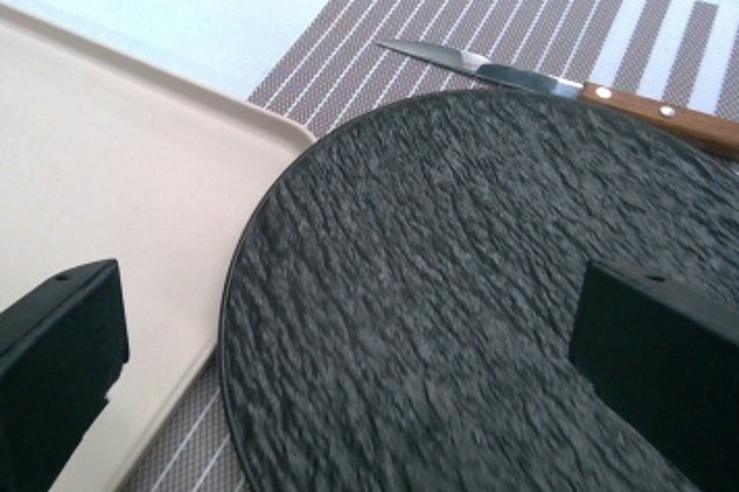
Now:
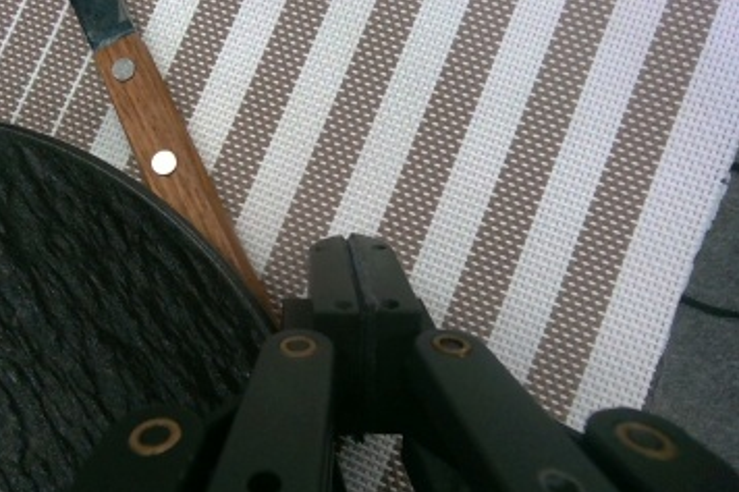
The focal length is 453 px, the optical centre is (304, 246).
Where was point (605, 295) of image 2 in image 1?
out of view
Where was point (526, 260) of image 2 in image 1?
out of view
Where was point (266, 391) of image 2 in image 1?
on the gripper
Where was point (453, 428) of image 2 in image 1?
on the gripper
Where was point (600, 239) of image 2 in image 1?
out of view
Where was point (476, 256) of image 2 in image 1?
out of view
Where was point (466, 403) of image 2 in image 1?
on the gripper
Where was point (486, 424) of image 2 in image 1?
on the gripper
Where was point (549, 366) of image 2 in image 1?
out of view
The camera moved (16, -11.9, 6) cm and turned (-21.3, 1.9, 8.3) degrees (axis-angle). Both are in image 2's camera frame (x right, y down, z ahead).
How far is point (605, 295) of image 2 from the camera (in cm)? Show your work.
Same point in image 1: out of view, so can't triangulate
Depth: about 10.4 cm
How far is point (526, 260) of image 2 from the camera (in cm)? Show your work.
Same point in image 1: out of view, so can't triangulate
Depth: about 10.7 cm
